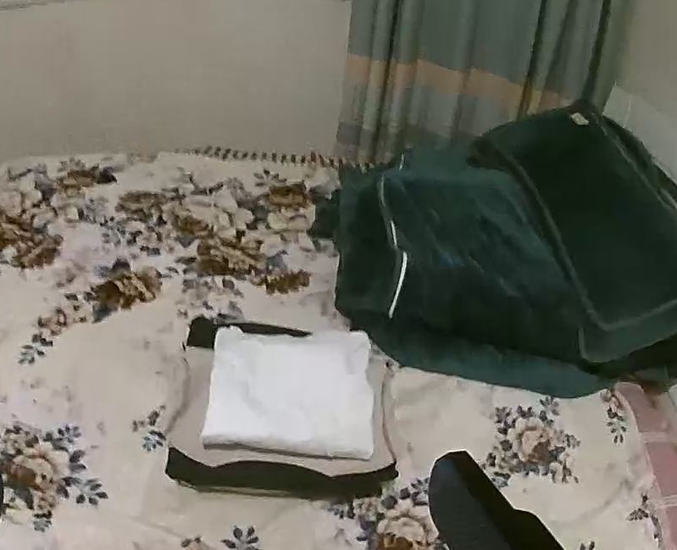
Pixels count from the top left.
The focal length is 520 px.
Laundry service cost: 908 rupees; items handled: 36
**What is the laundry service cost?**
The laundry service cost is 908 rupees.

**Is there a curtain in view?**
Yes, at the back.

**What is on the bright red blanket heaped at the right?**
The blanket heaped at the right is dark green, not bright red, and it has a small pale label on it.

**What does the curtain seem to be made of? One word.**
Fabric

**If I'm looking through this camera, how far away is the bed at (74,373)? (Unit: millimetres) No need to be exact.**
805 mm

